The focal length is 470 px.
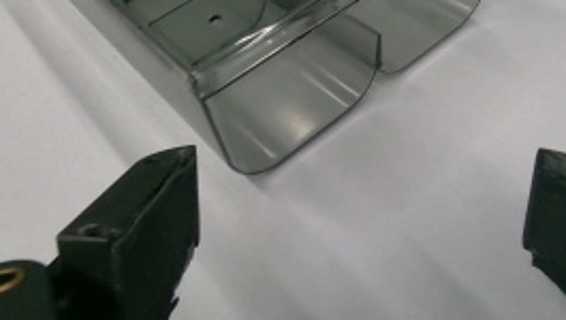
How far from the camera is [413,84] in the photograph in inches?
6.43

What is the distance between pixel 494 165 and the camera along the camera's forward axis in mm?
140

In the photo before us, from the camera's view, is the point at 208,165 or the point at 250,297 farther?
the point at 208,165

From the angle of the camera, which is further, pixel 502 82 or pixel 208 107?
pixel 502 82

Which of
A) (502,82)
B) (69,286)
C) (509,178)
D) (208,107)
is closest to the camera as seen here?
(69,286)

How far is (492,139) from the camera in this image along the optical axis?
14.5 centimetres

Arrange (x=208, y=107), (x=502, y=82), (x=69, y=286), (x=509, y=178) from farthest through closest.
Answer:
(x=502, y=82) → (x=509, y=178) → (x=208, y=107) → (x=69, y=286)

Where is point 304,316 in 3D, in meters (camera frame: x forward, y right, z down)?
(0.122, 0.006, 0.041)

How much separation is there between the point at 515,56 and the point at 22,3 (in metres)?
0.22

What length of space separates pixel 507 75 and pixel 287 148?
8.3 cm

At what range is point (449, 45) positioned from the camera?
0.17m

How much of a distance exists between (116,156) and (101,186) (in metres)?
0.01

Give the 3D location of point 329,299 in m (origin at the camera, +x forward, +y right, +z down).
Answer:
(0.124, 0.013, 0.037)

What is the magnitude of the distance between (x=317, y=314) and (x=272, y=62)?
6.6 cm

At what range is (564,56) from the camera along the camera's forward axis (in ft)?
0.53

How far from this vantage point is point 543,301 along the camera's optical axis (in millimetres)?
115

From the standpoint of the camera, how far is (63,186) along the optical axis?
0.16 metres

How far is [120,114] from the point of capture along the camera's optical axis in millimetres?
175

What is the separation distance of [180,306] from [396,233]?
0.206 ft

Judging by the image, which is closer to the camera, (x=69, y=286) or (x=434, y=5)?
(x=69, y=286)

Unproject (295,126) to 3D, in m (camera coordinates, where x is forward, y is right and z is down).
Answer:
(0.158, 0.005, -0.011)

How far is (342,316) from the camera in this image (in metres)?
0.12

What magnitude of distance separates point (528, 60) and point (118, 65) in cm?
15.9
